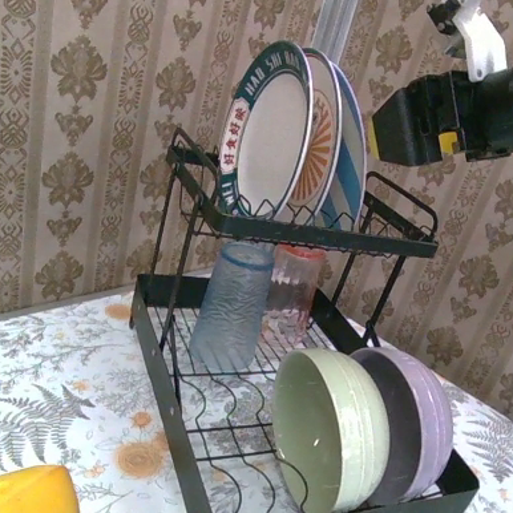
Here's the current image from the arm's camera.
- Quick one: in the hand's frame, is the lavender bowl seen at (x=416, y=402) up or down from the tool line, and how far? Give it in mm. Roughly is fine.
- 214 millimetres down
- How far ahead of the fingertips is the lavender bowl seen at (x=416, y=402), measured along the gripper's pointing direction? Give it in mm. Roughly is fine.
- 304 millimetres
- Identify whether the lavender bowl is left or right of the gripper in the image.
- right
